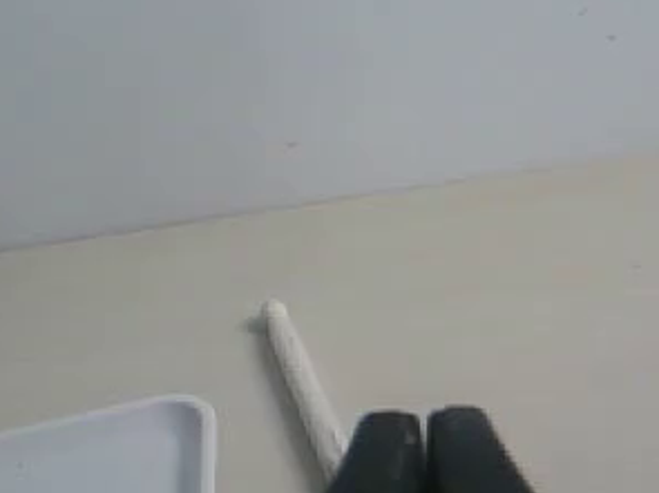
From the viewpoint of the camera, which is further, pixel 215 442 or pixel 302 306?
pixel 302 306

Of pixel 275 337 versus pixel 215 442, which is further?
pixel 275 337

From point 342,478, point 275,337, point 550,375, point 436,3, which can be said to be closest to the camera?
point 342,478

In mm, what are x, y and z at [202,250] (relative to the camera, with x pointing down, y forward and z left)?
(2, 679, 77)

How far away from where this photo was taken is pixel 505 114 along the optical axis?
686 mm

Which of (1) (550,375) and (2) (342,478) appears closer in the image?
(2) (342,478)

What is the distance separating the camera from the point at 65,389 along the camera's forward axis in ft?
1.852

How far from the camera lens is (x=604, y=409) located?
46.1cm

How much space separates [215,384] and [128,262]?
17.1 centimetres

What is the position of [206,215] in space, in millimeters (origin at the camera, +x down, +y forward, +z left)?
(-21, 732, 81)

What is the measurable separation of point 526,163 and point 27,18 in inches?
12.56

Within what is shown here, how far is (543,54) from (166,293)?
267 mm

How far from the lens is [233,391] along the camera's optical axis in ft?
1.742

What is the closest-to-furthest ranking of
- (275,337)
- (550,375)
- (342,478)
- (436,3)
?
(342,478), (550,375), (275,337), (436,3)

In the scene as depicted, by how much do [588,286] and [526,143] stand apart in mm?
168

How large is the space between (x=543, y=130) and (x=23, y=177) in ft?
1.099

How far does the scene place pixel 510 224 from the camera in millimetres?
632

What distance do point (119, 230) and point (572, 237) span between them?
302 mm

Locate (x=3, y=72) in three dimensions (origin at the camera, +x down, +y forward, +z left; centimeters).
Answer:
(-10.7, 68.5, 19.8)

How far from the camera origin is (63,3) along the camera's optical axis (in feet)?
2.161

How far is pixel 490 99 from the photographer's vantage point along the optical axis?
0.680 m

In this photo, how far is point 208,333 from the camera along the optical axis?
587 millimetres

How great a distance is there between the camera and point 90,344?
60.2cm
